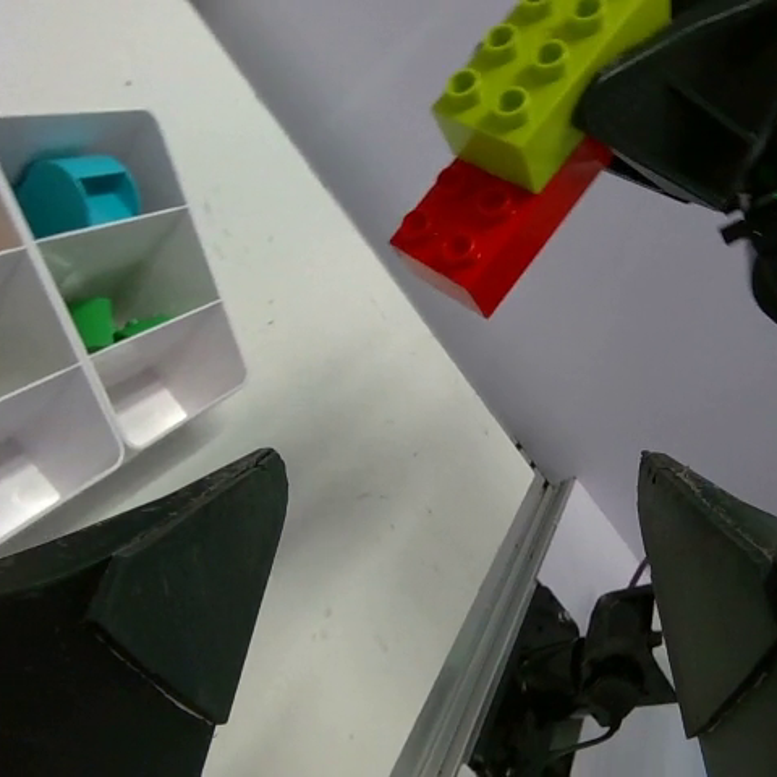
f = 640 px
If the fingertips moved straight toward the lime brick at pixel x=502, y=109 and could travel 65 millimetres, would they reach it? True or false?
False
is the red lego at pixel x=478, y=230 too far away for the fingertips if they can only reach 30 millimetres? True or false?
True
